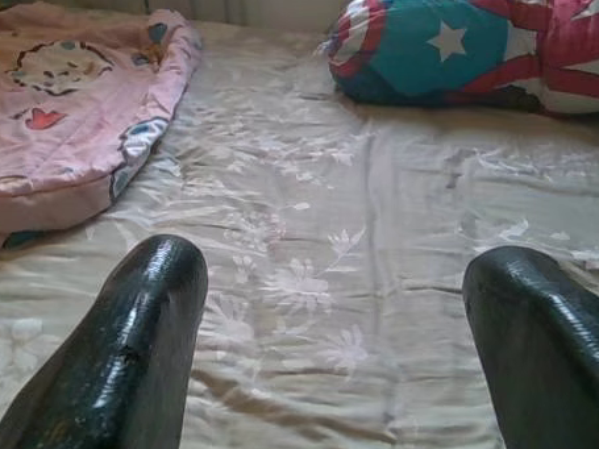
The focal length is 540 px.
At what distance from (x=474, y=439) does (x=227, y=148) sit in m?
0.567

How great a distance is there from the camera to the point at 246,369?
1.634 feet

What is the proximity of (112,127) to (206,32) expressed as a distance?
0.545m

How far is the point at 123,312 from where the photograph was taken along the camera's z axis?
0.072 meters

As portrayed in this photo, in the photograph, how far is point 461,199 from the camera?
2.538 feet

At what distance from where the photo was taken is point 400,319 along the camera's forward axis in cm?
57.1

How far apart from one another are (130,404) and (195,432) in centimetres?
41.4

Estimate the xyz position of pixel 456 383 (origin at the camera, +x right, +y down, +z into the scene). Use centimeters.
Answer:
(15.0, 15.3, 50.1)

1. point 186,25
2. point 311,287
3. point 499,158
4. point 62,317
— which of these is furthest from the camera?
point 186,25

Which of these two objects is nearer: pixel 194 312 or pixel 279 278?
pixel 194 312

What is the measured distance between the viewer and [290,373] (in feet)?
1.639

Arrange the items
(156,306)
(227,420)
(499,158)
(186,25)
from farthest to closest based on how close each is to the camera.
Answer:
(186,25), (499,158), (227,420), (156,306)

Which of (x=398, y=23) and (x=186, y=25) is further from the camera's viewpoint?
(x=186, y=25)

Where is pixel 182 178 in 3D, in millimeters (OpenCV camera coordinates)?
(-170, -66, 767)

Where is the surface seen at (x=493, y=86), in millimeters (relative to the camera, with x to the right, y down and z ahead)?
(358, -256, 983)

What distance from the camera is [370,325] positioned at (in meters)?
0.559

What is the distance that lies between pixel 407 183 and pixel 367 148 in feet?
0.377

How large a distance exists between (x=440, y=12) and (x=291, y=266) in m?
0.580

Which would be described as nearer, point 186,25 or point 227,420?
point 227,420

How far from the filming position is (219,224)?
27.03 inches

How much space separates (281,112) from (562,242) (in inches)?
20.34

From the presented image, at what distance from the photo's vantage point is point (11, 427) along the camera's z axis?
0.059 meters

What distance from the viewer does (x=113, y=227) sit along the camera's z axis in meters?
0.658
